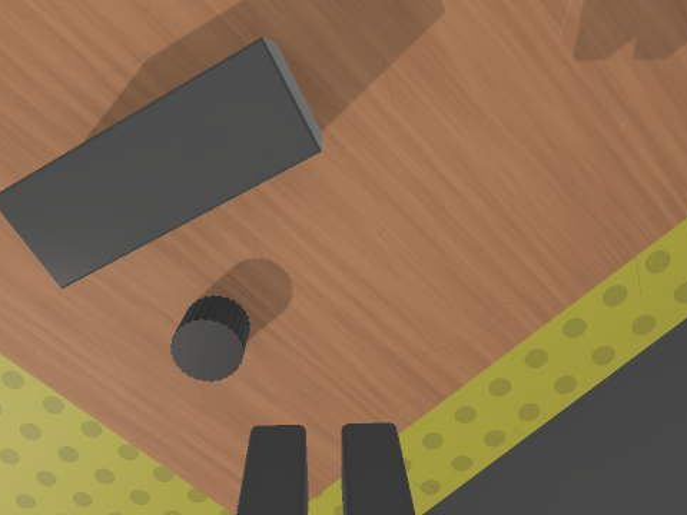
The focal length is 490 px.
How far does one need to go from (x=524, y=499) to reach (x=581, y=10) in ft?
1.881

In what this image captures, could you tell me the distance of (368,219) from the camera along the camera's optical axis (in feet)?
0.587

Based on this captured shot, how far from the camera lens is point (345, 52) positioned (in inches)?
6.20

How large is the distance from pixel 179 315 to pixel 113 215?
0.068 metres

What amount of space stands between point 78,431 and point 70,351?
0.138ft

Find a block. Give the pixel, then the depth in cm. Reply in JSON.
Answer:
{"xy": [163, 165], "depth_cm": 12.7}

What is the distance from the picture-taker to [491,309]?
0.639 ft

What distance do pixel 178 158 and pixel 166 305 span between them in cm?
8.1

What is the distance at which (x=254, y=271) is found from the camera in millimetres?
184

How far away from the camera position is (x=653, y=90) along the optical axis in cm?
16.7

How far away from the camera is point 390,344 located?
0.199m

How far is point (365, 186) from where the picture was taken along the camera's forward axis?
0.572ft

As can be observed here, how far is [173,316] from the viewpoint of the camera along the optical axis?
190 millimetres

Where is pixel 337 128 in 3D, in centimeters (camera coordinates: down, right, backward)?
(-4.4, -0.2, -16.6)

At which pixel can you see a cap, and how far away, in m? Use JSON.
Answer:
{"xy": [211, 339], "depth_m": 0.173}

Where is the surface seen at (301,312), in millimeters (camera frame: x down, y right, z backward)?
(22, -17, -192)
